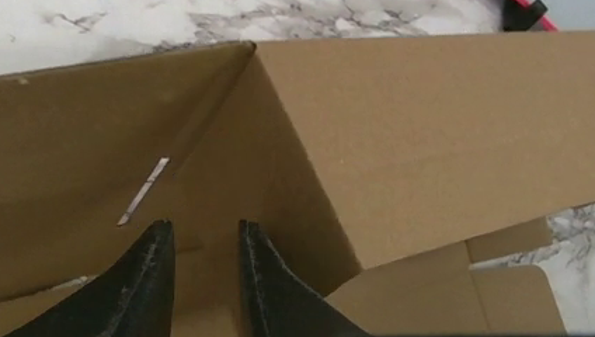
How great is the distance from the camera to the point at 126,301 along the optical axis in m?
0.093

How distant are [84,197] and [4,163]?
1.64 inches

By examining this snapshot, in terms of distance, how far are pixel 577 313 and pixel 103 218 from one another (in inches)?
15.93

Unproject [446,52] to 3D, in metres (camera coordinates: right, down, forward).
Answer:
(0.042, -0.033, 0.180)

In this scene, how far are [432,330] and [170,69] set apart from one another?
0.305 meters

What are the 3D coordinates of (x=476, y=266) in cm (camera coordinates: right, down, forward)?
(12.0, 6.6, 43.0)

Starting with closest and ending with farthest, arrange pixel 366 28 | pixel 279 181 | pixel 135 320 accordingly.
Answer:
pixel 135 320, pixel 279 181, pixel 366 28

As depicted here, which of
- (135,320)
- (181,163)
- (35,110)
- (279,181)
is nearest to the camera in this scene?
(135,320)

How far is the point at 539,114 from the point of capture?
0.182m

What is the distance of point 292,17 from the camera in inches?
15.62

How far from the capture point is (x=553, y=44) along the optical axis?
210mm

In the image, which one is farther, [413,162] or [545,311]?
[545,311]

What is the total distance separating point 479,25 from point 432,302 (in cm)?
24.0

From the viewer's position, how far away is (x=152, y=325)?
10.6 centimetres

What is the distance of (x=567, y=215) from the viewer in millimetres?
509

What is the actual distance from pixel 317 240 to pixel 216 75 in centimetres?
4.7

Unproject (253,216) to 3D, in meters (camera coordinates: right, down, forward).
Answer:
(-0.012, 0.012, 0.154)

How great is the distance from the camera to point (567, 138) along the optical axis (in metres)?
0.182

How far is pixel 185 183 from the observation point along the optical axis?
0.593ft

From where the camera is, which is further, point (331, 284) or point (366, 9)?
point (366, 9)

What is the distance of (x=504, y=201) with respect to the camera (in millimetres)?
154

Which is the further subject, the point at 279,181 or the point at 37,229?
the point at 37,229

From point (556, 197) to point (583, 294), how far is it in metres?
0.372
